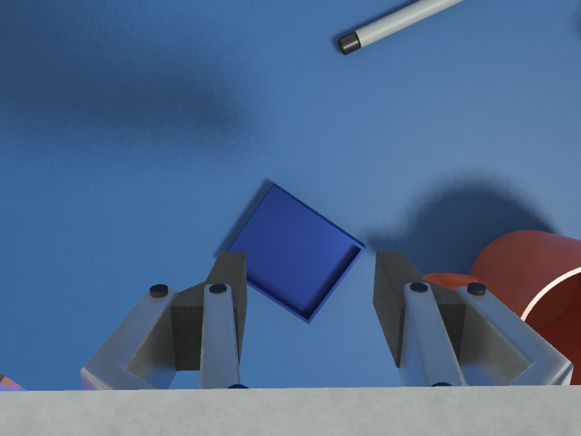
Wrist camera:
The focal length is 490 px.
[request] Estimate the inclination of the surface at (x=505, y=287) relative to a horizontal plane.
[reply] 87 degrees
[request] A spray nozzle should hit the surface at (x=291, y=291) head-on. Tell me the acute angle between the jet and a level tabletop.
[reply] 90 degrees
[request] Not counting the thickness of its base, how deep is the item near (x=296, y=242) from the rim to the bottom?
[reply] 0.8 centimeters
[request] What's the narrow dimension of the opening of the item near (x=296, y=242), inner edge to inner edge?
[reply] 5.5 centimeters
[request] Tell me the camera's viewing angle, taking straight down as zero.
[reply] 13 degrees
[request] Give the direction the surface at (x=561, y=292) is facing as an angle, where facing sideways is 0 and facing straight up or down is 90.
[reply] 90 degrees
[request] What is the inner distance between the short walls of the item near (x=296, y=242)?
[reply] 6.3 centimeters
